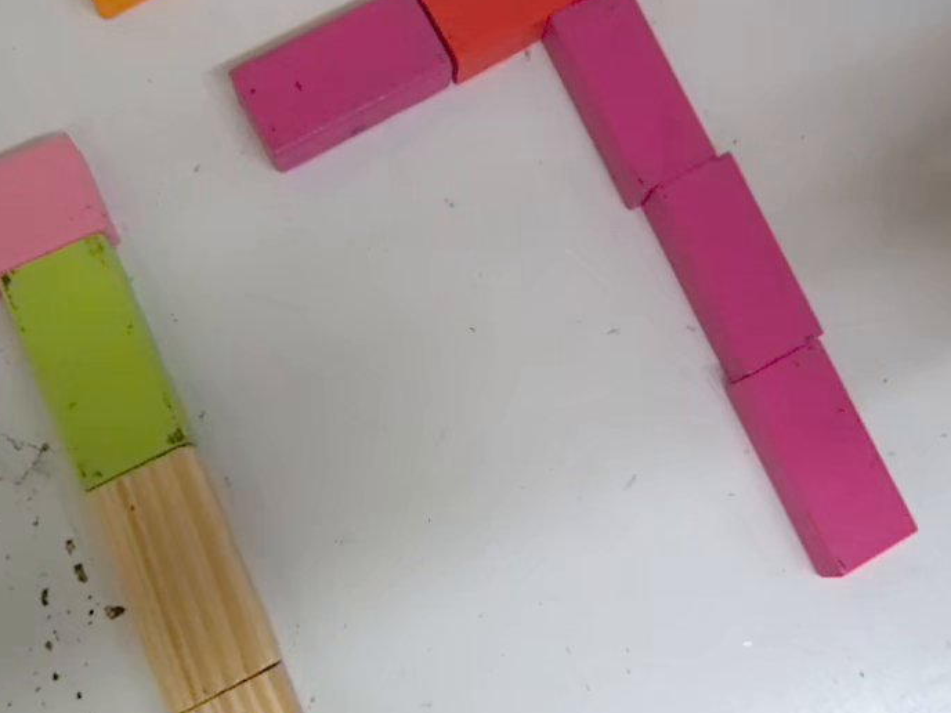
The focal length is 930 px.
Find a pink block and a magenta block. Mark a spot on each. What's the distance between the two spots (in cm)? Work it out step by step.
Pink block: at (10, 210), depth ≈ 25.1 cm
Magenta block: at (599, 37), depth ≈ 28.2 cm
Offset in the image plane ≈ 17.1 cm
Depth offset = 28.2 - 25.1 = 3.1 cm
Distance = √(offset in the image plane² + depth offset²) = √(17.1² + 3.1²) = 17.4 cm
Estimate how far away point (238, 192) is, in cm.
27.3
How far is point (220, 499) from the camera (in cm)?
25.6
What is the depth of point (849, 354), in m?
0.287
